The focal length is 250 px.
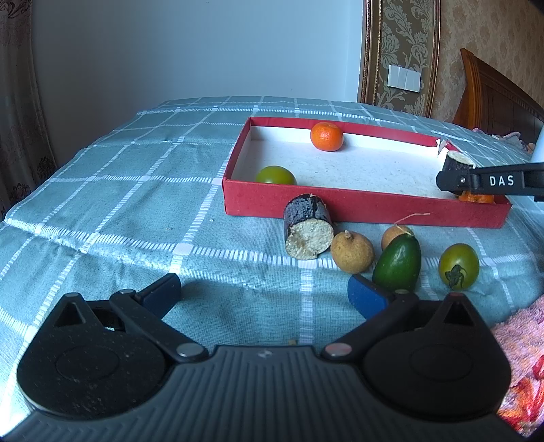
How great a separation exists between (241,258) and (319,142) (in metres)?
0.204

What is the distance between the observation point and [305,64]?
2.569 ft

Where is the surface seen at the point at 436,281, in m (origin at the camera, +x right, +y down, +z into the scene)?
(0.127, 0.049, 0.153)

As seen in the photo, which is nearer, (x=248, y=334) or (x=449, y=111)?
(x=248, y=334)

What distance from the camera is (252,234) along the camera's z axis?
196mm

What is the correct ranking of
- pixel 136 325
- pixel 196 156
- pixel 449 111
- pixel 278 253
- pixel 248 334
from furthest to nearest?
pixel 449 111
pixel 196 156
pixel 278 253
pixel 248 334
pixel 136 325

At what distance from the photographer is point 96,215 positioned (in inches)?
8.25

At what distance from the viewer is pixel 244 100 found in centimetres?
61.2

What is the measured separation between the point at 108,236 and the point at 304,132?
27.7cm

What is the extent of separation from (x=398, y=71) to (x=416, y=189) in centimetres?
79.9

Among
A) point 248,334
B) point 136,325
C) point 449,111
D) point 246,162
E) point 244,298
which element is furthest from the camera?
point 449,111

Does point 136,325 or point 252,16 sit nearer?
point 136,325

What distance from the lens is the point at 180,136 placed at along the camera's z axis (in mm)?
371

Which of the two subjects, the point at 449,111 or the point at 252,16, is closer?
the point at 252,16

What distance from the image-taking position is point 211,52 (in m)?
0.714

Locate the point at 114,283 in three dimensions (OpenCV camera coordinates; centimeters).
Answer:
(-10.5, 4.7, 15.0)

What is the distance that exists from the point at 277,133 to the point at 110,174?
233 millimetres

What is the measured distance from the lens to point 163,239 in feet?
0.618

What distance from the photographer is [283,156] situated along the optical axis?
304 millimetres

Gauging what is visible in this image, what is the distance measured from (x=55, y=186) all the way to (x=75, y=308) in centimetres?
30.3

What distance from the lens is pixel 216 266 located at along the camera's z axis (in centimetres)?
16.7

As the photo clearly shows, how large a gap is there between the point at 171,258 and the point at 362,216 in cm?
15.4

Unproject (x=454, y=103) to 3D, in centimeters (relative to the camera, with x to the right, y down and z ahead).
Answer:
(96.0, -57.0, 92.3)
